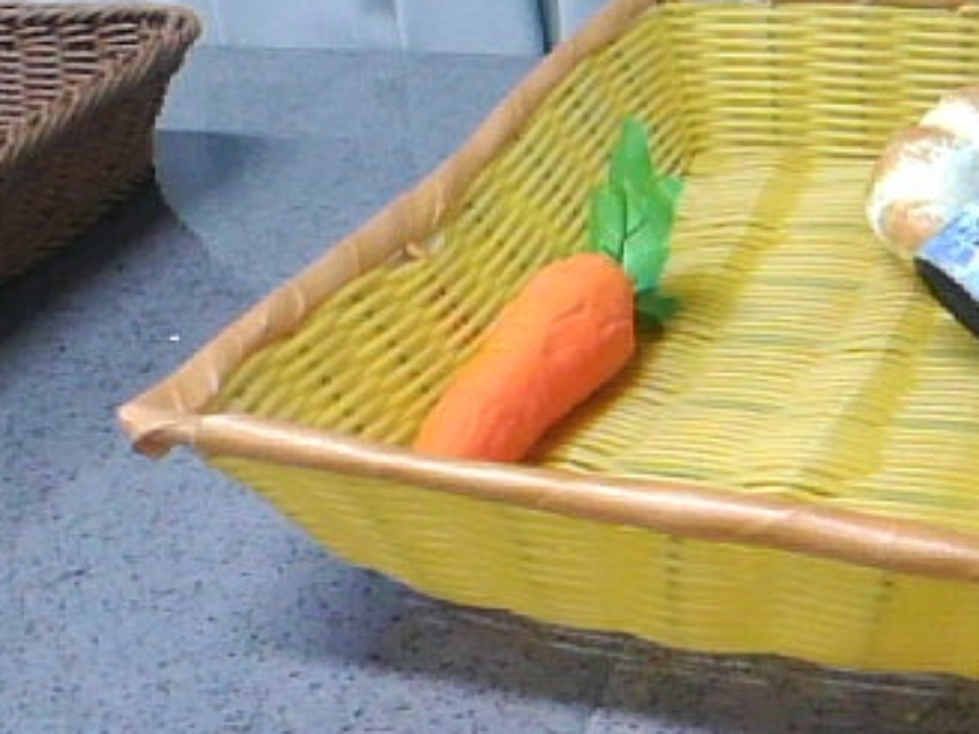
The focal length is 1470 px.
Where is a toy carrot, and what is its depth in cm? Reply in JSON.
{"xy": [559, 341], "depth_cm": 44.3}
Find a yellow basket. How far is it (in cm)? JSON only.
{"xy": [819, 475], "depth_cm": 42.8}
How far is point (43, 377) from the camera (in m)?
0.53
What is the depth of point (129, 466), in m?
0.48
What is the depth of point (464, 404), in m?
0.42
